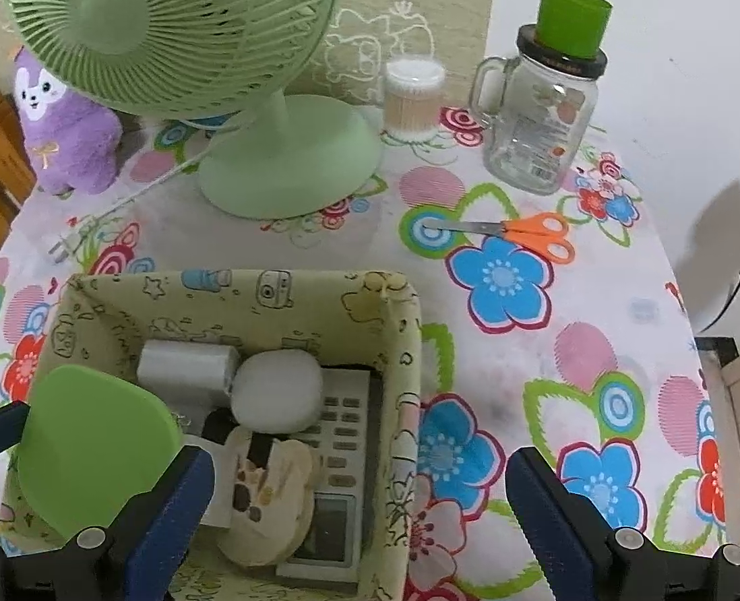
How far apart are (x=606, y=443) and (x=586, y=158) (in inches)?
11.65

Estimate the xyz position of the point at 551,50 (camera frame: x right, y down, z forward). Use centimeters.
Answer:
(12.9, -18.2, 23.8)

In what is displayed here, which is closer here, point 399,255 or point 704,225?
point 399,255

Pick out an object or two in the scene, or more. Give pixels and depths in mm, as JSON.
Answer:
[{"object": "grey keypad remote", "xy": [342, 459], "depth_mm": 208}, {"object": "flower-patterned counter", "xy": [598, 352], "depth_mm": 268}, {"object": "white roll", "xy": [187, 365], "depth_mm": 210}, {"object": "yellow-green printed fabric storage box", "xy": [403, 365], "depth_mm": 164}]

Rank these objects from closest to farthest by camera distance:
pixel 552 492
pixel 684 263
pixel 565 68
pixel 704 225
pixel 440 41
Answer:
1. pixel 552 492
2. pixel 565 68
3. pixel 440 41
4. pixel 704 225
5. pixel 684 263

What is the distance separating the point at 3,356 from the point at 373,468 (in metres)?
0.355

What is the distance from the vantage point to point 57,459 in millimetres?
126

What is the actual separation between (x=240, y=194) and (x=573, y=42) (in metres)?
0.291

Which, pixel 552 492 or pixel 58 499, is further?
pixel 58 499

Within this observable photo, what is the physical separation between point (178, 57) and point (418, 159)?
24.4 centimetres

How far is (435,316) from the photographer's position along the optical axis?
11.18 inches

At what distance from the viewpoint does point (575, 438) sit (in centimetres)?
23.7

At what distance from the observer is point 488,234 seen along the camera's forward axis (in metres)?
0.323

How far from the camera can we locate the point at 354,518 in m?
0.193

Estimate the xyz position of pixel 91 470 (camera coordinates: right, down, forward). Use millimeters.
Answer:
(-107, 63, 124)

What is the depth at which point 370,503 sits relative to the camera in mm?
201

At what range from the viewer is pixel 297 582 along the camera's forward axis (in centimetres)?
17.4

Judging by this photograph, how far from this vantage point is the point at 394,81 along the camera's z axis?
1.090 ft
